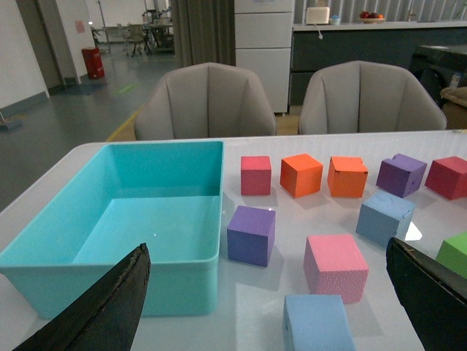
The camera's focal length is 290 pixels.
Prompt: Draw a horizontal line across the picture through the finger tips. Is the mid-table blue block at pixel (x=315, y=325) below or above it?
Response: below

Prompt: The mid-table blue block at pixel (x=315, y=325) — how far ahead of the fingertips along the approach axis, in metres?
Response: 0.092 metres

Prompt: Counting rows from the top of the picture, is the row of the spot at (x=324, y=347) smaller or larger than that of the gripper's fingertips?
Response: larger

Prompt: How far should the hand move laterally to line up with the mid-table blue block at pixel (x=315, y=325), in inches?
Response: right: 2.7 inches

